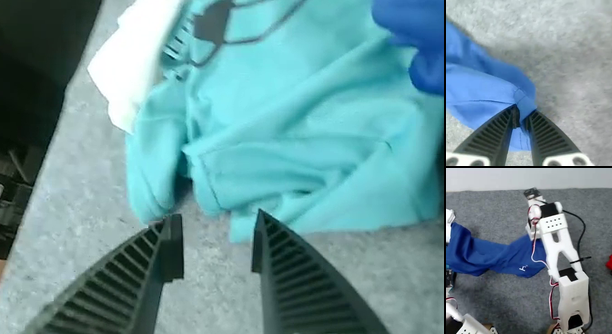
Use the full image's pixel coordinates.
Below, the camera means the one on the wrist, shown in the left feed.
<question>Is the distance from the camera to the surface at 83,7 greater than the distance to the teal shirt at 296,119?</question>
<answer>Yep</answer>
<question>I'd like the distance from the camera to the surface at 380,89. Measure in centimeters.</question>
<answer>19.0 centimeters</answer>
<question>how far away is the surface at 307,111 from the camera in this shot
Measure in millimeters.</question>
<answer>201 millimeters</answer>
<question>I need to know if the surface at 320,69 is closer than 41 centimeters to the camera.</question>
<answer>Yep</answer>
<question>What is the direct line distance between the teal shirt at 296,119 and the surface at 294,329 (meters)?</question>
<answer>0.134 meters</answer>
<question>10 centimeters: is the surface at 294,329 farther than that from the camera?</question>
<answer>Nope</answer>
